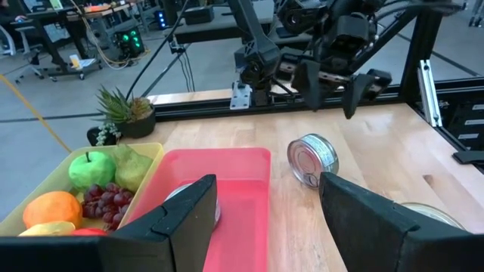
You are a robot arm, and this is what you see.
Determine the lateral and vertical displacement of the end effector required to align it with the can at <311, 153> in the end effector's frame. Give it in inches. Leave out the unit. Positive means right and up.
[3.6, -3.7]
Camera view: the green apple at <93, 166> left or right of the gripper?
left
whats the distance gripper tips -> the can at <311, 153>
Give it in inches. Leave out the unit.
11.0
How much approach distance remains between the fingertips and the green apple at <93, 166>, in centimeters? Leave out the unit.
28.3
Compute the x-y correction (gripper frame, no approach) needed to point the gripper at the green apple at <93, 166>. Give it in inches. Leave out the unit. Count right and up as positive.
[-10.7, -5.3]
